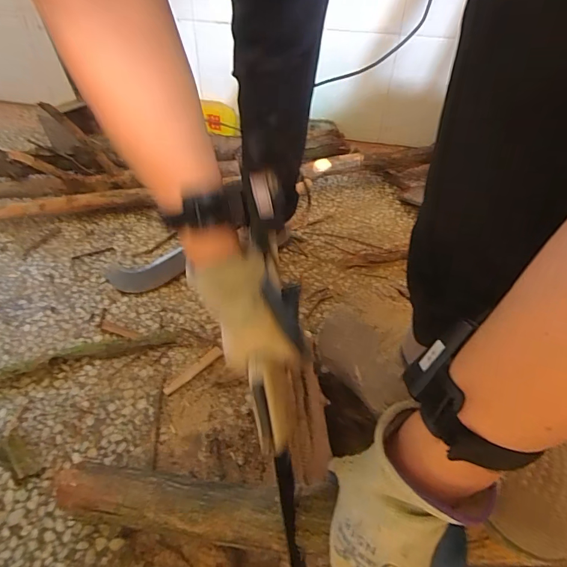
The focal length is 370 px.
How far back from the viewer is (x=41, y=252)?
769mm

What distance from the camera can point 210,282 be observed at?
300 millimetres

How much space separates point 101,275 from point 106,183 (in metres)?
0.28

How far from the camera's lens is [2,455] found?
48.2 cm

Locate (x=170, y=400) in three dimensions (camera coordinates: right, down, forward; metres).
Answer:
(-0.166, 0.172, 0.545)

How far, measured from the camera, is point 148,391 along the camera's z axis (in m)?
0.56

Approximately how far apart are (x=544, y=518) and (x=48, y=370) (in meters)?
0.62

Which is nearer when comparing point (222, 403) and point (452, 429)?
point (452, 429)

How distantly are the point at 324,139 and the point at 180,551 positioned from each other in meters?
0.97

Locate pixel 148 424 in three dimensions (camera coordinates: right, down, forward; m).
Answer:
(-0.188, 0.198, 0.520)

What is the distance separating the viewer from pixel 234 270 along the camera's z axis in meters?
0.30

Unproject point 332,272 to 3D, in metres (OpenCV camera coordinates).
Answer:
(0.100, -0.022, 0.757)

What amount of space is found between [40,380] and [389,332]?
515 millimetres

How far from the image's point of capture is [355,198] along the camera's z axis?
946 millimetres

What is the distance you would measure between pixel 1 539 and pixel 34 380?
210 millimetres

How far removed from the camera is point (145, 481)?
0.40 metres

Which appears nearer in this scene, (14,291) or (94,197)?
(14,291)

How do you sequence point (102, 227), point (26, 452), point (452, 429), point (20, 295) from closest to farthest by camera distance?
point (452, 429) → point (26, 452) → point (20, 295) → point (102, 227)

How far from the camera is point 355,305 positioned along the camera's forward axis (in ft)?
1.61

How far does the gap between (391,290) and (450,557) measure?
0.30 m

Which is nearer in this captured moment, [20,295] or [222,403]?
[222,403]

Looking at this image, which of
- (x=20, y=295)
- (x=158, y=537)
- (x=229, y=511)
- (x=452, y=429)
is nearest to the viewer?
(x=452, y=429)

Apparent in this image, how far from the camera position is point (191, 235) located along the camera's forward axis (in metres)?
0.29
